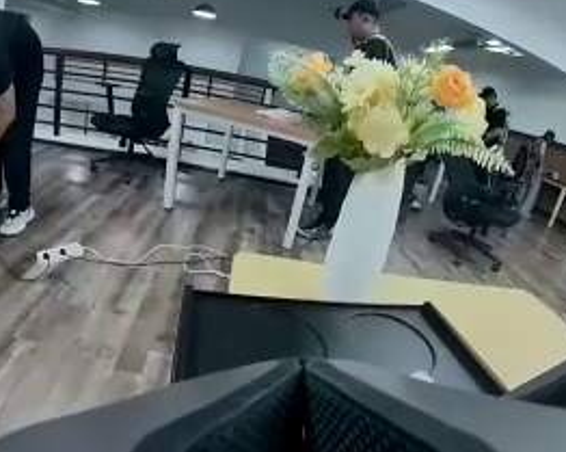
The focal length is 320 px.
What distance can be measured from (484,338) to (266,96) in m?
3.748

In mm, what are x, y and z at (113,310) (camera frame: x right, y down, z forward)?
(-695, 350, 1257)

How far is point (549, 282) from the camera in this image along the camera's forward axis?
245.1cm

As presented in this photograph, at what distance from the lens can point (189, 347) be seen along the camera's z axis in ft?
0.684

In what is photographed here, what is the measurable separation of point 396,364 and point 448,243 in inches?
115.98

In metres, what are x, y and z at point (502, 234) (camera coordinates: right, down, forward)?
(2.597, 0.129, 3.433)

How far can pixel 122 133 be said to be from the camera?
245.5 centimetres

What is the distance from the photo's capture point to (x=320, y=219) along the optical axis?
2351 mm

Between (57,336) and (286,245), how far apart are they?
1.335 metres

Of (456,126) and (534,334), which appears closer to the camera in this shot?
(456,126)

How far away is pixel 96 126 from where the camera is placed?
95.09 inches

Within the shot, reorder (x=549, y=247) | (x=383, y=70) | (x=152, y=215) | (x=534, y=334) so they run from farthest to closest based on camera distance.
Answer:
(x=549, y=247) → (x=152, y=215) → (x=534, y=334) → (x=383, y=70)

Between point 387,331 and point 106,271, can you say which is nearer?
point 387,331

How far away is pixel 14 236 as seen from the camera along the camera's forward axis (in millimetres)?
1521

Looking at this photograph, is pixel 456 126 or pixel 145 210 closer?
pixel 456 126

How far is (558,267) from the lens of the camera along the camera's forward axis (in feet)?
9.409

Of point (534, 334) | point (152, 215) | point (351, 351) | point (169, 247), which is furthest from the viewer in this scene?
point (152, 215)

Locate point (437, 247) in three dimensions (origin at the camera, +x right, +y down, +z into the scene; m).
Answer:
(1.318, 0.196, 2.632)

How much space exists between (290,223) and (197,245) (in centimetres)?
56.4

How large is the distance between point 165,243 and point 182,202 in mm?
633

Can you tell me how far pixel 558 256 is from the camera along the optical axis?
10.428 ft

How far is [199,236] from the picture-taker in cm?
196.4

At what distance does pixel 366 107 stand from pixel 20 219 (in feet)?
6.638
